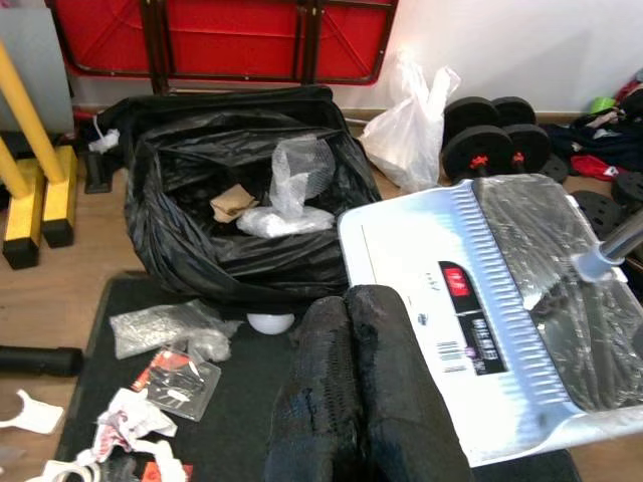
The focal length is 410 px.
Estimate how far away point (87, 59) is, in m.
1.021
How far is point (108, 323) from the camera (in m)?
0.840
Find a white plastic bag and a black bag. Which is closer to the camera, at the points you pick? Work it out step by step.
White plastic bag: at (400, 140), depth ≈ 119.1 cm
Black bag: at (191, 158), depth ≈ 81.0 cm
Comparison: 81.0 < 119.1
Closer to the camera: black bag
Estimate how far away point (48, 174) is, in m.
0.969
